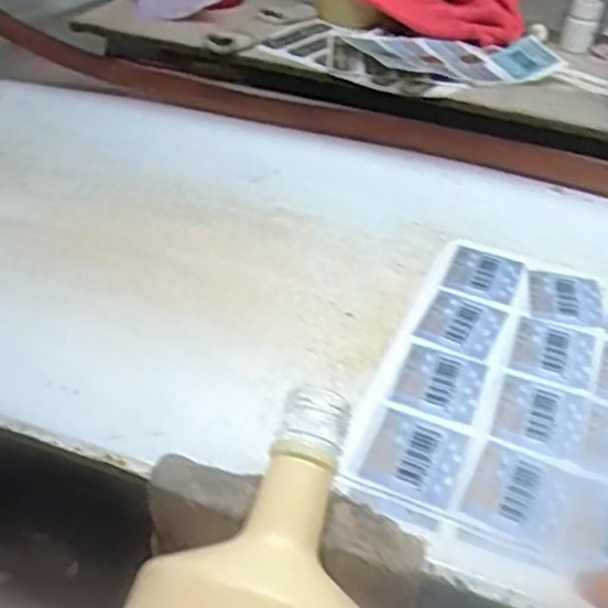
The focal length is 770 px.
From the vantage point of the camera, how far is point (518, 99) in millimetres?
653

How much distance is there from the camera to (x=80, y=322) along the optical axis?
0.445 m

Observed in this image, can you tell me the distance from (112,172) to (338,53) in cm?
25.4

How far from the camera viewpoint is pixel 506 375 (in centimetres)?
42.5

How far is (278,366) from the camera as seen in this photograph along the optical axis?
1.395 feet

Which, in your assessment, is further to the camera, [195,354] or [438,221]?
[438,221]

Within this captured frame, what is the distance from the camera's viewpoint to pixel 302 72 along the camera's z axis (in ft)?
2.211

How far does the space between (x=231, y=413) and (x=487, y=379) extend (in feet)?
0.459

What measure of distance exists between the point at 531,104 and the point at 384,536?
45.4cm

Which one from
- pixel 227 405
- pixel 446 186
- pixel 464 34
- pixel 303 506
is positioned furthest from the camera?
pixel 464 34

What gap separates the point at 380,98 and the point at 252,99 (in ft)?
0.350

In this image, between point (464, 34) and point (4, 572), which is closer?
point (4, 572)

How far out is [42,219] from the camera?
1.693 ft

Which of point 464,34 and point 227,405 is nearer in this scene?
point 227,405

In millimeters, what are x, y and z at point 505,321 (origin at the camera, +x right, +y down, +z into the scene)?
(119, 10, 459)

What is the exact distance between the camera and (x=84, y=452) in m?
0.375

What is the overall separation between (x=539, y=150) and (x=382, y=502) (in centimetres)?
36.9

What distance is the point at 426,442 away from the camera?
388 millimetres

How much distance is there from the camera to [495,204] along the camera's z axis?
0.562 m

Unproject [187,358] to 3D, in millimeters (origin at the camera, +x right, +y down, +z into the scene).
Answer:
(-64, 30, 425)

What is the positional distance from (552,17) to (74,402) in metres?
0.642

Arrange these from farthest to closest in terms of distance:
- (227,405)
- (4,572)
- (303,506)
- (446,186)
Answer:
(446,186) → (4,572) → (227,405) → (303,506)

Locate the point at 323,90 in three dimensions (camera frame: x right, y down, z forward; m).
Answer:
(0.016, -0.179, 0.645)
